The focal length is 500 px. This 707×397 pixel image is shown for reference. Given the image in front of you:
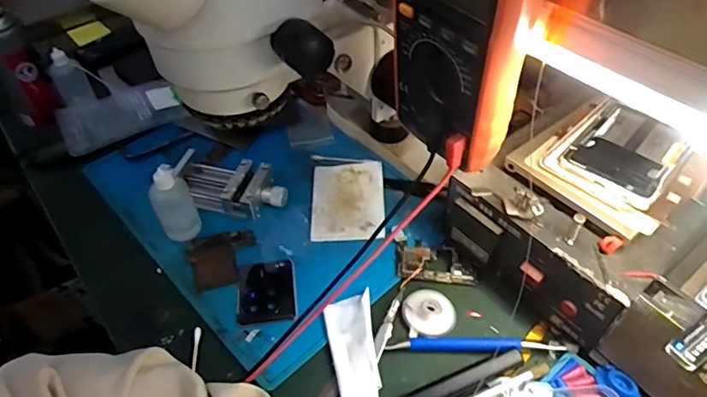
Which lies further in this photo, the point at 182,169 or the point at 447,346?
the point at 182,169

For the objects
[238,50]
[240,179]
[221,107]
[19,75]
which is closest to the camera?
[238,50]

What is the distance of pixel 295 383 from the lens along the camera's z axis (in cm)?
39.3

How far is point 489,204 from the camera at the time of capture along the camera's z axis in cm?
40.6

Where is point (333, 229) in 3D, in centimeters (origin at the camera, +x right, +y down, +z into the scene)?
(-2.0, 3.1, 49.0)

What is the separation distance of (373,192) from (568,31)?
0.276 meters

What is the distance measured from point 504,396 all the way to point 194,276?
281mm

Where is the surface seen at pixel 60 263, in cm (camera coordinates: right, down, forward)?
(-63.3, 14.0, 107.6)

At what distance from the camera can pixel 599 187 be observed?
1.224 feet

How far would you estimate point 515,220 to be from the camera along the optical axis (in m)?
0.383

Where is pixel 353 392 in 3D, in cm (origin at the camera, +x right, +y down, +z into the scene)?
(0.0, 14.9, 38.2)

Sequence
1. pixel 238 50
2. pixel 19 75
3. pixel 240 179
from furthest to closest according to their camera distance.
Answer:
1. pixel 19 75
2. pixel 240 179
3. pixel 238 50

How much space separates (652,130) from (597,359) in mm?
190

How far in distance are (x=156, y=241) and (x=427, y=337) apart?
0.283 m

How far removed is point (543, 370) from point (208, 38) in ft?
1.119

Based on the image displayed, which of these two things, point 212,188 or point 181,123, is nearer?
point 212,188

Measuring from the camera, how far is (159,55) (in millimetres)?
344

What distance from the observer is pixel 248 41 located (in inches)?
12.75

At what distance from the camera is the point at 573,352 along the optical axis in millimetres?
397

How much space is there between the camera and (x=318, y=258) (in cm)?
47.2

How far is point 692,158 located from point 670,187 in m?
0.040

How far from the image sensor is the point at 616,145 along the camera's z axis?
1.299ft

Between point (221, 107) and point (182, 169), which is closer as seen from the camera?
point (221, 107)
